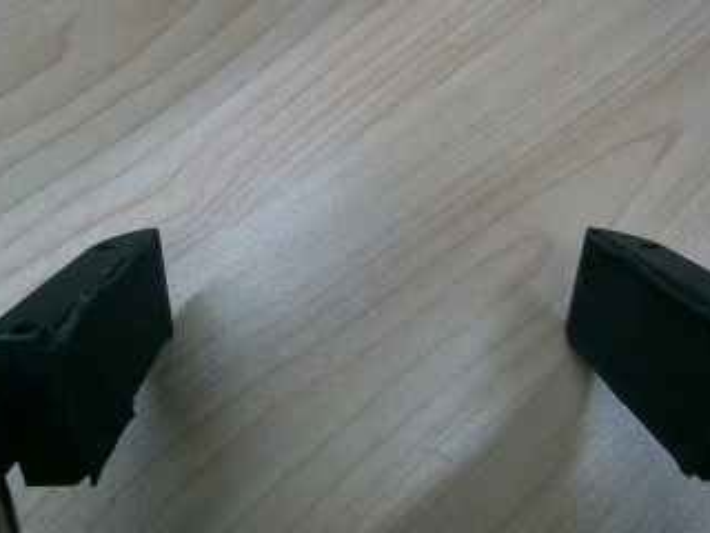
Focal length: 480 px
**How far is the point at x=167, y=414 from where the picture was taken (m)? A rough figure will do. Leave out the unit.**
0.09

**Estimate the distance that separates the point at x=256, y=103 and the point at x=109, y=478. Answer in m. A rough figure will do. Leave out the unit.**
0.09

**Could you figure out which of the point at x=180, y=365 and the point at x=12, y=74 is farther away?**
point at x=12, y=74

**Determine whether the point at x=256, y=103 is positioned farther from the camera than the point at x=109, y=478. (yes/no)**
yes

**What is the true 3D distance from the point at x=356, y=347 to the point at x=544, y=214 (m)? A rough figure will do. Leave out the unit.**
0.06

